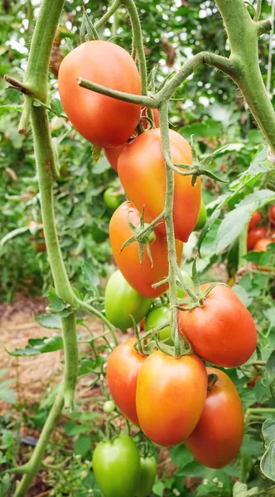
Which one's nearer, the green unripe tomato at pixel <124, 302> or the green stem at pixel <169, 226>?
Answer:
The green stem is nearer.
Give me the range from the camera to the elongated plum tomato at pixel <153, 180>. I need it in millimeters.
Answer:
Around 444 millimetres.
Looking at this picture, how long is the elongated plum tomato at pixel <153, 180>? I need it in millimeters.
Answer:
Probably 71 millimetres.
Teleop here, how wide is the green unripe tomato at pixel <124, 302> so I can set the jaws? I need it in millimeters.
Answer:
47 millimetres, roughly.
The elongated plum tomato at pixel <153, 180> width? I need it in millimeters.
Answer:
Around 47 millimetres, I'd say.
